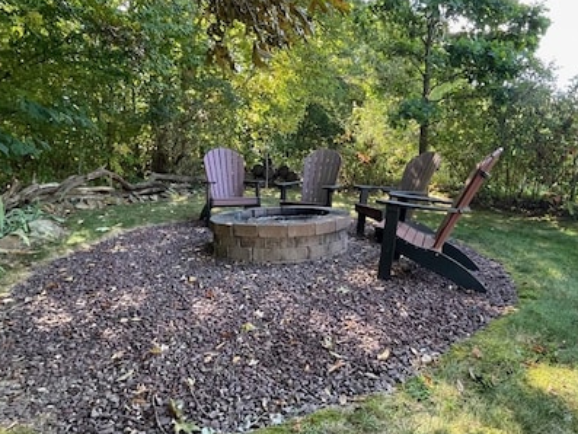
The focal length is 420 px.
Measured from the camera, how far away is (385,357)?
6.75 ft

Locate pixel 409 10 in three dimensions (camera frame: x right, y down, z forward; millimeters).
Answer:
(1753, -2985, 5651)

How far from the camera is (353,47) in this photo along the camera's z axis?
316 inches

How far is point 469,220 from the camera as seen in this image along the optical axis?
17.8 ft

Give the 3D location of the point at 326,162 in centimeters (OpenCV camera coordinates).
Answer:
(44, -63, 465)

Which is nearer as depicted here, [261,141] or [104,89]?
[104,89]

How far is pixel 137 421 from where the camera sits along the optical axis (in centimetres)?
167

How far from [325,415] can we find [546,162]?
18.1 ft

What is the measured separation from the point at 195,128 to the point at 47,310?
5338 mm

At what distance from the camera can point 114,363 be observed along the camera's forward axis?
2.05 m

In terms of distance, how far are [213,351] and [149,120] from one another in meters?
5.63

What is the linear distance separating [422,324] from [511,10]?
499cm

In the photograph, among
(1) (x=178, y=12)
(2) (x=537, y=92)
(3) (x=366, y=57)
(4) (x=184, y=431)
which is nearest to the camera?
(4) (x=184, y=431)

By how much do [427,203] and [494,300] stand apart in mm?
1331

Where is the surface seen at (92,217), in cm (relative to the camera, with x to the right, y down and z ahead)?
(-226, -2, 512)

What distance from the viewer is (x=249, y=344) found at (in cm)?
217

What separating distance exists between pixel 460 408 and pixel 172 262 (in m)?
2.37

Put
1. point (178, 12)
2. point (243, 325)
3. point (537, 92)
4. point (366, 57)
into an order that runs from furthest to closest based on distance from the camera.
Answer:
point (366, 57), point (537, 92), point (178, 12), point (243, 325)

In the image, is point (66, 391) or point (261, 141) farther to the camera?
point (261, 141)

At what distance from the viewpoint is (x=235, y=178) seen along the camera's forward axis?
500cm

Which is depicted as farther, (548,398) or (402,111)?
(402,111)

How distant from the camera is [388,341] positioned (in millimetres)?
2191

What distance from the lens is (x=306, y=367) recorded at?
199 centimetres
